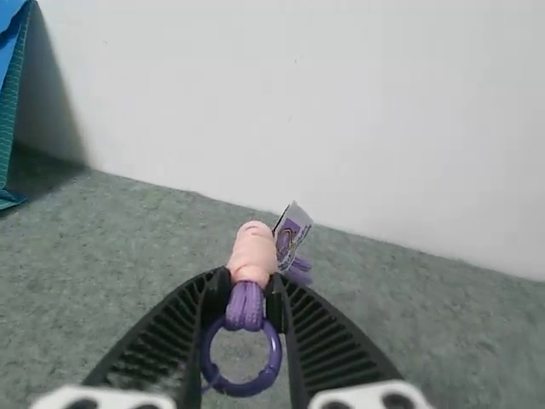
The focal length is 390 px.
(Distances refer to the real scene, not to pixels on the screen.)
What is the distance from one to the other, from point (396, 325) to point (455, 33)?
223 mm

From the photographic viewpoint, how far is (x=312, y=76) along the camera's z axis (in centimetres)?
32.4

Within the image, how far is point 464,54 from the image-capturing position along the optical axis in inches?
10.91

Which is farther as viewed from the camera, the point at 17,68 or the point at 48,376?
the point at 17,68

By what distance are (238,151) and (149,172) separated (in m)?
0.134

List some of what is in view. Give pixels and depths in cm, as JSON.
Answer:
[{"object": "wall", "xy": [51, 112], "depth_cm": 47.4}]

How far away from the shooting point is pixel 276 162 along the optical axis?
0.393 m

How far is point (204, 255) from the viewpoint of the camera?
0.384 m

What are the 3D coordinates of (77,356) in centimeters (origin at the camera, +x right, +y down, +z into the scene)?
(-15.6, 12.8, 31.8)

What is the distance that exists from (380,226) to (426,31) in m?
0.186

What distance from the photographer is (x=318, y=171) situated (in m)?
0.385

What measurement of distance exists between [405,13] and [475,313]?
0.782 feet

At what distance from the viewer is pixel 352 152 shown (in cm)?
36.1

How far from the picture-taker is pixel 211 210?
1.410ft

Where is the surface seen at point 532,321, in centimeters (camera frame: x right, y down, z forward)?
(20.9, 9.6, 30.5)

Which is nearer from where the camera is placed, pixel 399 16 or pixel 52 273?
pixel 399 16

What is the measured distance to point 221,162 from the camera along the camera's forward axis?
41.4 centimetres
